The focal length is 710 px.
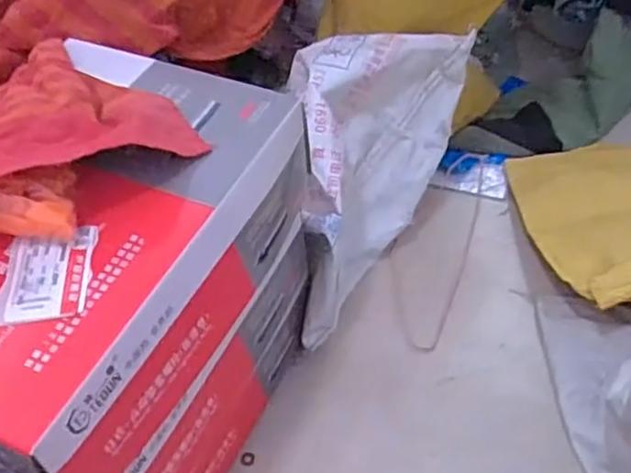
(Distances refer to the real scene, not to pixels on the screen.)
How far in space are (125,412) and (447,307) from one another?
1.720 ft

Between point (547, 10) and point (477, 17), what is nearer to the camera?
point (477, 17)

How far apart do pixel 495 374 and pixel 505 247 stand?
20.8 cm

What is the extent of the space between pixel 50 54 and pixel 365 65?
36.2 centimetres

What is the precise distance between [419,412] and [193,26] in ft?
1.83

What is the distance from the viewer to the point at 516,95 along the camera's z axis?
3.709 feet

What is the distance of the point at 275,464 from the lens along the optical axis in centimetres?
84.9

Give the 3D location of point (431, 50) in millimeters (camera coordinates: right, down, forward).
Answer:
(147, -234, 894)

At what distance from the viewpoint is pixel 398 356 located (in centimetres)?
92.2

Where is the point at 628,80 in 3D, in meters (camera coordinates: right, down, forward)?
(0.487, -0.243, 1.097)

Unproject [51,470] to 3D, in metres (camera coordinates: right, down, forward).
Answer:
(-0.183, 0.163, 0.495)

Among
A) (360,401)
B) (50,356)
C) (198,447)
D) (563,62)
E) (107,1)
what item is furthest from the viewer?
(563,62)

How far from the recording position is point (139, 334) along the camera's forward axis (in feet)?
1.78

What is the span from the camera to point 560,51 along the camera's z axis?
1.14 meters

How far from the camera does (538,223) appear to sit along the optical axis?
1006 mm

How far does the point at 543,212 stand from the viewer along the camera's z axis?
1.02 metres

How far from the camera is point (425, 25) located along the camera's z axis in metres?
0.91

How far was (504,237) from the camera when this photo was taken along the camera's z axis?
102.0 centimetres

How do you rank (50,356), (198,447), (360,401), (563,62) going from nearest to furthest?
1. (50,356)
2. (198,447)
3. (360,401)
4. (563,62)

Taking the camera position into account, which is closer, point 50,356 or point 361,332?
point 50,356

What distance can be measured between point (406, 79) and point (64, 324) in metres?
0.56

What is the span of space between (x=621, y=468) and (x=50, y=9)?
80.8 cm

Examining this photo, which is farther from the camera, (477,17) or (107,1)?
(477,17)
